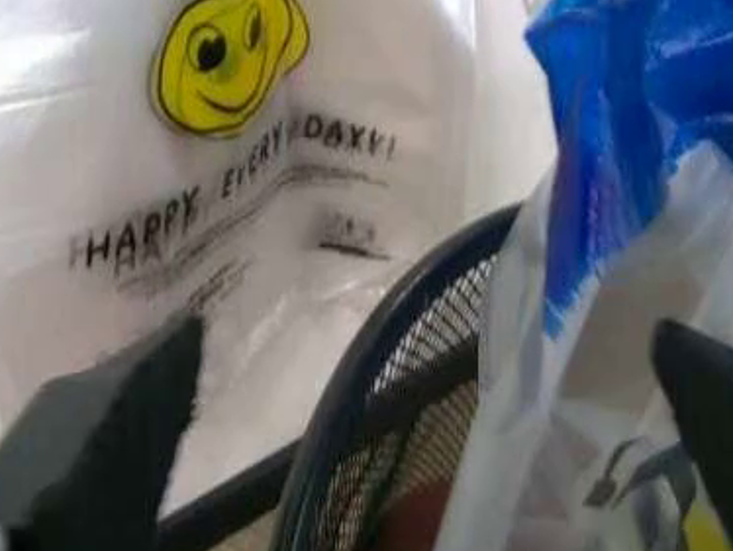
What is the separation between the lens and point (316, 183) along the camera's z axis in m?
0.45

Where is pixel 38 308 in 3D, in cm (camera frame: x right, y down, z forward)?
(-16.8, 1.3, 32.7)

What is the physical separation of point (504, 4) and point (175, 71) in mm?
272

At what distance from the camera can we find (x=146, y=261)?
0.36 metres

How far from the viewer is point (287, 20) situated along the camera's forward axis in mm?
372

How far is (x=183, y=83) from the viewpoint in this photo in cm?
34.2

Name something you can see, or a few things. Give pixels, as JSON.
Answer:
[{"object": "black mesh trash bin", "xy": [340, 461]}]

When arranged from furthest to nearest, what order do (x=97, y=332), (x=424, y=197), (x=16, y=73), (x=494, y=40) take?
(x=494, y=40) → (x=424, y=197) → (x=97, y=332) → (x=16, y=73)

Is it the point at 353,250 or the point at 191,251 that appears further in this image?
the point at 353,250

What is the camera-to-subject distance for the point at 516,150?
0.57 m

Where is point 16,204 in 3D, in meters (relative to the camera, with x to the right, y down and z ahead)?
(-0.167, -0.025, 0.308)

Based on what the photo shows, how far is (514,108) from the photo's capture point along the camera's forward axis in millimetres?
548

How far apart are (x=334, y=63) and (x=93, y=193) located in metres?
0.15

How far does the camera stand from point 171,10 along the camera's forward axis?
0.33 metres

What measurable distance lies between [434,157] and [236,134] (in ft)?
0.41

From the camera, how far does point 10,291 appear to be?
1.042 feet

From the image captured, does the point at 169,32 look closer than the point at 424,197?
Yes

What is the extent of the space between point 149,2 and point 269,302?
7.28 inches
